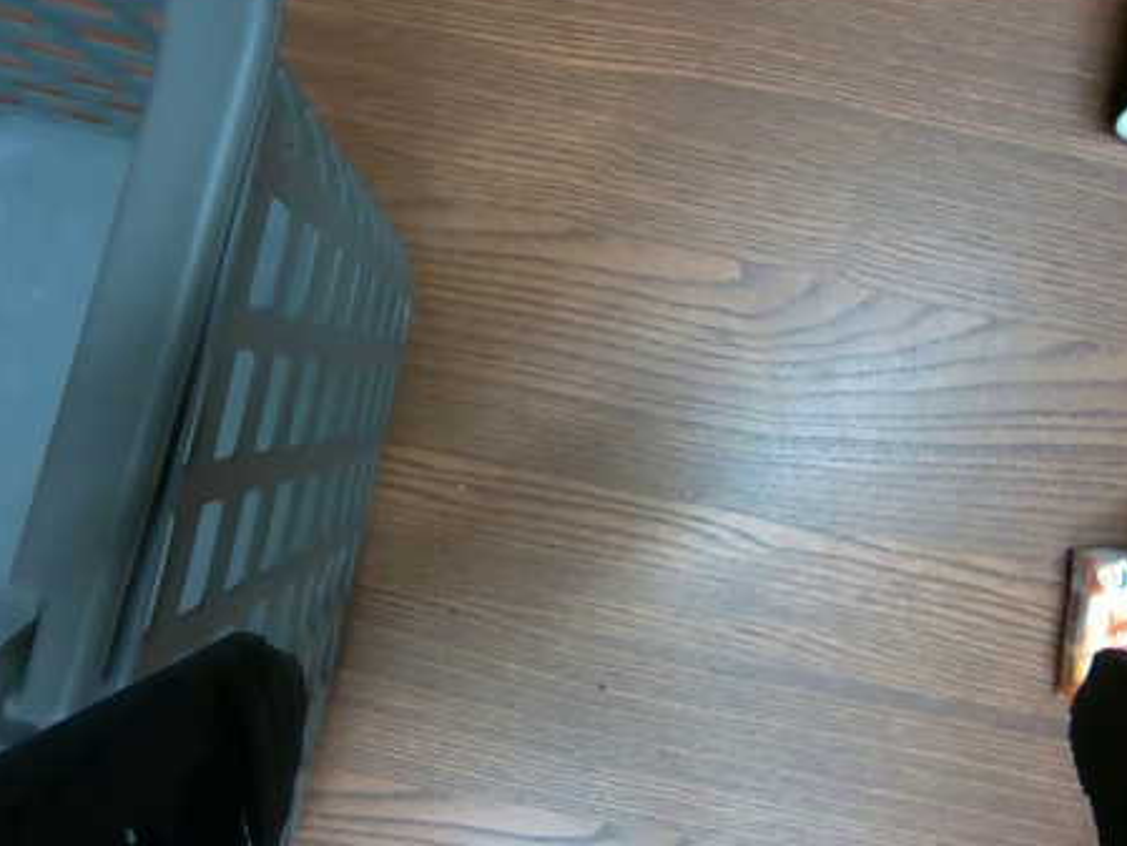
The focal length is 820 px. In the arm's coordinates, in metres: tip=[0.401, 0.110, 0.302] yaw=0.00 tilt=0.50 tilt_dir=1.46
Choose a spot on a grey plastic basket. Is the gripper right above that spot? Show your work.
Grey plastic basket: at (141, 257)
Going straight down, the gripper lands at: (638, 492)
Gap right in the image ≈ -0.075 m
Gap up in the image ≈ 0.054 m
Image right, in the arm's axes = (cos(yaw), sin(yaw)) = (cos(0.00), sin(0.00)) = (1.000, 0.000)
Image up, in the arm's axes = (-sin(yaw), cos(yaw)) = (0.000, 1.000)
Move = gap right * image right + gap up * image up = -0.075 * (1.000, 0.000) + 0.054 * (0.000, 1.000) = (-0.075, 0.054) m
Goal = tip + move = (0.401, 0.110) + (-0.075, 0.054) = (0.326, 0.164) m
Distance to move = sqrt((-0.075)^2 + 0.054^2) = 0.092 m
Lined up (within 0.02 m)? 0.092 >= 0.02, so no
